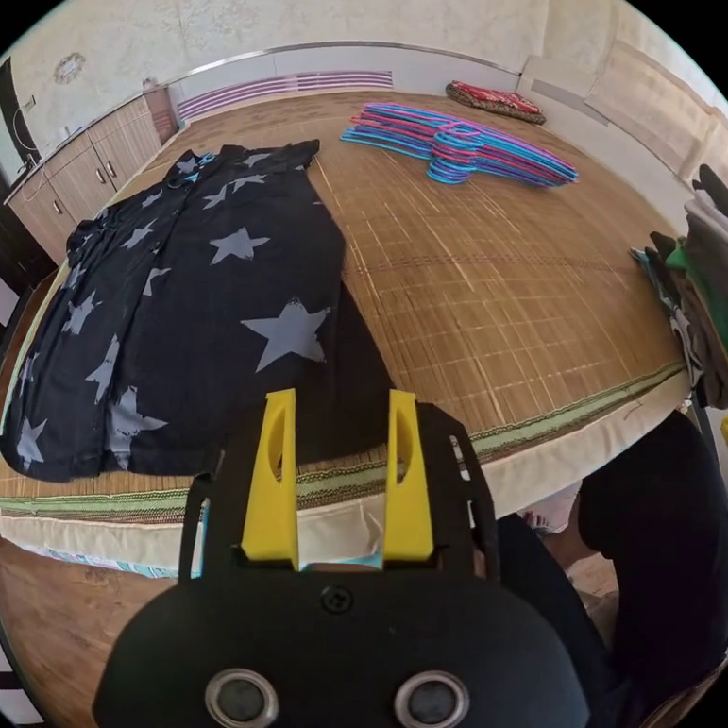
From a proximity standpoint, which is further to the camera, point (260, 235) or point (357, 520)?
point (260, 235)

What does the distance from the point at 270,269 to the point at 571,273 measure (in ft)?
1.523

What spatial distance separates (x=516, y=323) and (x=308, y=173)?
523 mm

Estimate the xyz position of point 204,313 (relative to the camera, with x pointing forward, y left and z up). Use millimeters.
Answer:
(279, 187, 64)

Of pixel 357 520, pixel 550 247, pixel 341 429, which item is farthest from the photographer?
pixel 550 247

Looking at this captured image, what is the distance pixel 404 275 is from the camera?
1.043ft

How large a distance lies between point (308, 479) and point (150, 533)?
170mm

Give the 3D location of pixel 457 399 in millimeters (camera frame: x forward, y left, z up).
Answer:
(234, -86, -31)

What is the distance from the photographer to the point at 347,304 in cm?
28.7

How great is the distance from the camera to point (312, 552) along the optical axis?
0.168m

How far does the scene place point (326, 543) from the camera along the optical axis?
0.565 ft

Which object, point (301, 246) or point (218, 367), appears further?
point (301, 246)

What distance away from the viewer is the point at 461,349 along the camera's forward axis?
0.861 ft

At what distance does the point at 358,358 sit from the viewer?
252mm

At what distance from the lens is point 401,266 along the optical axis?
0.327m

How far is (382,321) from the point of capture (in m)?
0.278

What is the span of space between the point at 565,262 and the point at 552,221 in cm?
17.2

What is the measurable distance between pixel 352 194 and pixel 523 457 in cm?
48.0

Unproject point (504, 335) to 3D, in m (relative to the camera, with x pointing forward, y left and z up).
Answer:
(0.275, -0.156, 0.034)

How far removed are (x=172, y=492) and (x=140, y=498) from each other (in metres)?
0.044

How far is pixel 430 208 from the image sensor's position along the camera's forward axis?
0.418 m

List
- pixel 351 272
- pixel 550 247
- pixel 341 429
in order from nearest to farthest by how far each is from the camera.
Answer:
pixel 341 429 < pixel 351 272 < pixel 550 247

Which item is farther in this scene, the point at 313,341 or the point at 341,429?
the point at 313,341
